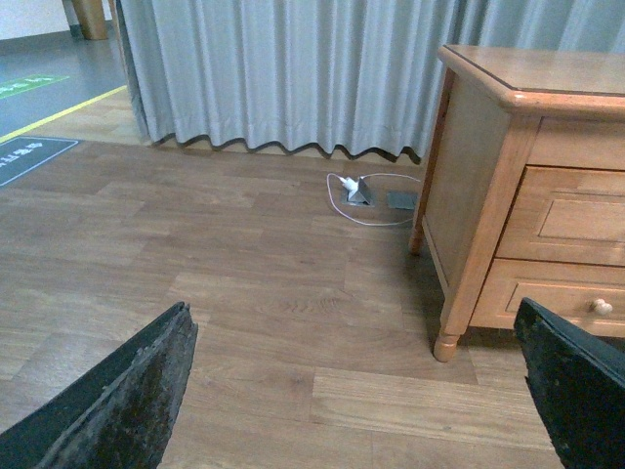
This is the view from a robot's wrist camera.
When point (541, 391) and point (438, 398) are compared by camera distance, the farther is point (438, 398).
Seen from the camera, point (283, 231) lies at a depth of 44.3 in.
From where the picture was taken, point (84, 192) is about 49.9 in away.
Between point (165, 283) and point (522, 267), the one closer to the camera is point (522, 267).
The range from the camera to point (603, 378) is 2.8 in.
